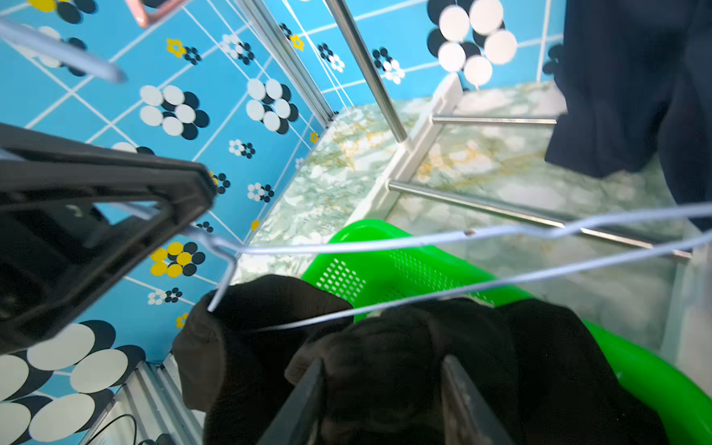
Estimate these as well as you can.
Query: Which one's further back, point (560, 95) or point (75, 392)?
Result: Point (75, 392) is the farther one.
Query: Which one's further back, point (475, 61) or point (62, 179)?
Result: Point (475, 61) is the farther one.
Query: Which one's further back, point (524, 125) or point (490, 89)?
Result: Point (490, 89) is the farther one.
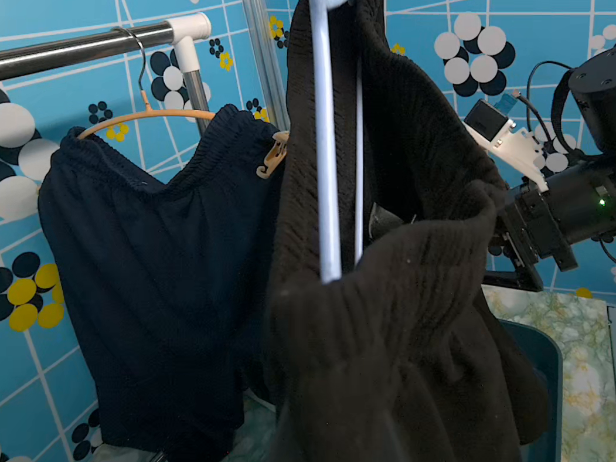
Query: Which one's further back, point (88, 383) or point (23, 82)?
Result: Point (88, 383) is the farther one.
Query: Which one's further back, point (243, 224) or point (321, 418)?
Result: Point (243, 224) is the farther one.
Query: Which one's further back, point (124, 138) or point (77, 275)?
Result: Point (124, 138) is the farther one.
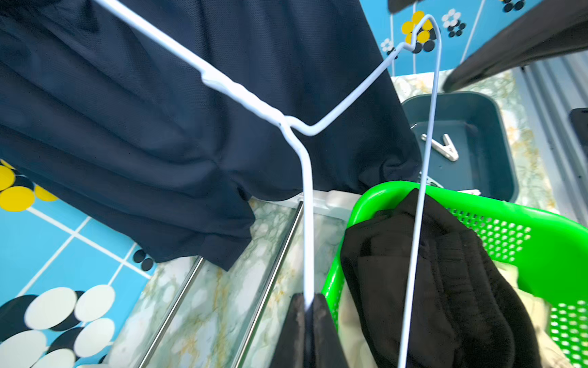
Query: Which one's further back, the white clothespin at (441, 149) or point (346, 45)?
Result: The white clothespin at (441, 149) is the farther one.
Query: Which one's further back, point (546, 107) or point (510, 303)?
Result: Point (546, 107) is the farther one.
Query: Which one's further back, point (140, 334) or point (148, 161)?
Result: Point (140, 334) is the farther one.
